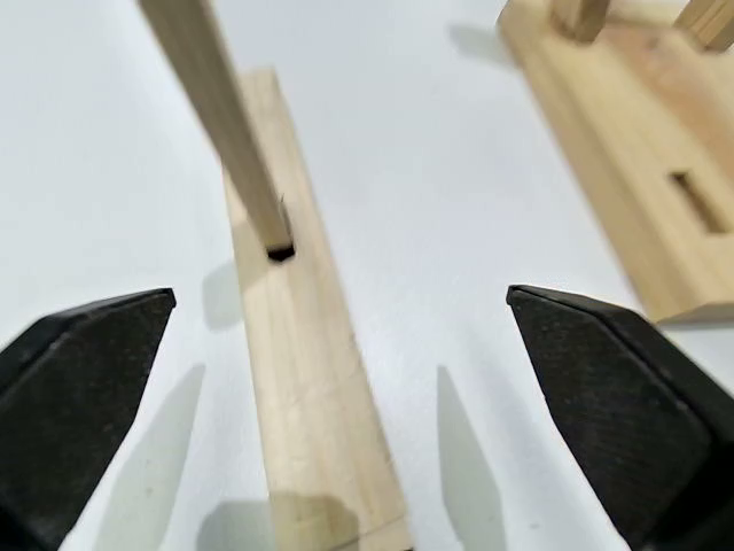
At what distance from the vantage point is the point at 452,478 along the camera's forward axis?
0.116m

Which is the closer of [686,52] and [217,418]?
[217,418]

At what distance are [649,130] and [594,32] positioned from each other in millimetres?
75

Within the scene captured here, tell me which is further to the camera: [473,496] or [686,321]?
[686,321]

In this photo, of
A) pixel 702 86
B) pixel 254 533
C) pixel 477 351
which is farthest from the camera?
pixel 702 86

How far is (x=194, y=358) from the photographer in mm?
128

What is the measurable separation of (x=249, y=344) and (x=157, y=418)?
0.125ft

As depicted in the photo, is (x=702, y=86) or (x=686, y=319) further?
(x=702, y=86)

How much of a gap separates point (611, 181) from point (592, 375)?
14.7 centimetres

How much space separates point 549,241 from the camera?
164 millimetres

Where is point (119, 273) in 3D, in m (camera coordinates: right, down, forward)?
(-0.100, -0.006, 0.145)

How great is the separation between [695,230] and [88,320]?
0.216 m

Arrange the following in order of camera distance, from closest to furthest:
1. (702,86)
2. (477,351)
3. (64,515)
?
1. (64,515)
2. (477,351)
3. (702,86)

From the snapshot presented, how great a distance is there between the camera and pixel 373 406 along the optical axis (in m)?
0.121

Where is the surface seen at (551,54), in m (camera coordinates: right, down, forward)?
(0.111, -0.137, 0.204)

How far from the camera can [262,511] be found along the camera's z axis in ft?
0.357

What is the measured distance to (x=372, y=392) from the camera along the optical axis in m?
0.128

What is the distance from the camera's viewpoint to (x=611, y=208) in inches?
6.68

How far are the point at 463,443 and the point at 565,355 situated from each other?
63 mm

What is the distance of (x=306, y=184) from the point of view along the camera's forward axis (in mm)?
167

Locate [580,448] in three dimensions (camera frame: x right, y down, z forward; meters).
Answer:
(0.044, 0.032, 0.070)

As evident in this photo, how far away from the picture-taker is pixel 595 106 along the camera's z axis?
18.5 cm

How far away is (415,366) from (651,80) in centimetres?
21.9
